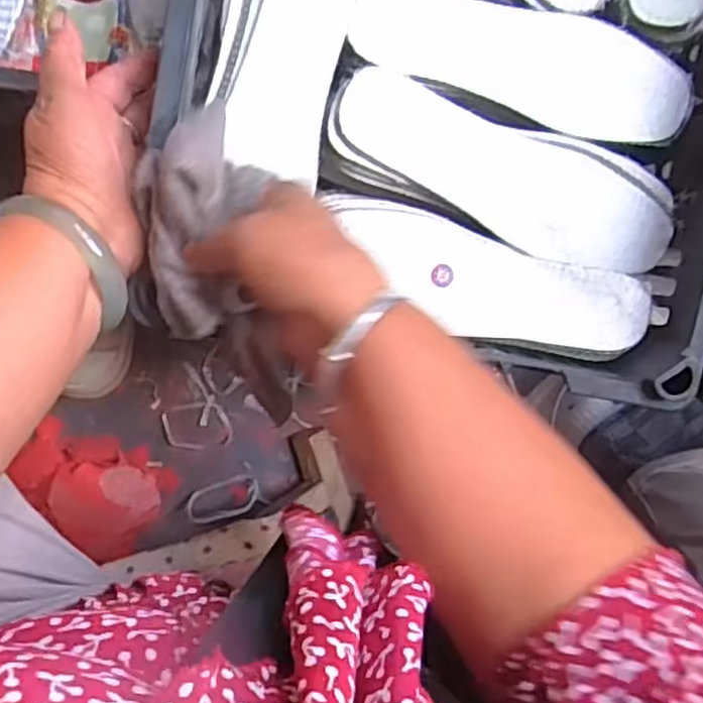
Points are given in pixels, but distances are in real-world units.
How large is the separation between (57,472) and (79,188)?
40.0cm

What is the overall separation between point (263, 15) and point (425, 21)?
100mm

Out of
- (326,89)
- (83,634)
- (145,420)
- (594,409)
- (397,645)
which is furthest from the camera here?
(145,420)

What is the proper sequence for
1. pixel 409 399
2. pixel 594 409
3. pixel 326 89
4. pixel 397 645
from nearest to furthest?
pixel 397 645 < pixel 409 399 < pixel 326 89 < pixel 594 409

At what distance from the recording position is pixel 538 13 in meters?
0.467

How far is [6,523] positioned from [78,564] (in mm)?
40

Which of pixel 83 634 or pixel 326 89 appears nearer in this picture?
pixel 83 634

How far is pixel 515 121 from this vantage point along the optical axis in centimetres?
48.4

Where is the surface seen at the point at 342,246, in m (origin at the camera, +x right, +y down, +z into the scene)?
(-0.004, -0.046, 0.318)

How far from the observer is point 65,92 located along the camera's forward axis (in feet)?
1.154

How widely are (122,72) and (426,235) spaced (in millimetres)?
201

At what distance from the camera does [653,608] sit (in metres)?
0.251

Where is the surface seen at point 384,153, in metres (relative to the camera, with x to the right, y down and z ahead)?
(0.021, -0.126, 0.464)

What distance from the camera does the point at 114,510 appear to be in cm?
68.7

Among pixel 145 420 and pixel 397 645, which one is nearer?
pixel 397 645

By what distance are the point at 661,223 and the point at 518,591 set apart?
31.5 cm

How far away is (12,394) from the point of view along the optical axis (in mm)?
292

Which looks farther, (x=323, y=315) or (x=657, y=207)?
(x=657, y=207)

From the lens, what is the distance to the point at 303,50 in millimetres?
443

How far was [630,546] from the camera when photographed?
26.6 centimetres

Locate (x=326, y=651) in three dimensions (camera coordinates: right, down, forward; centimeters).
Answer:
(-0.7, 8.8, 21.6)

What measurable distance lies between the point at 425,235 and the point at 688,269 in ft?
0.557

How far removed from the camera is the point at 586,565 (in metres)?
0.257
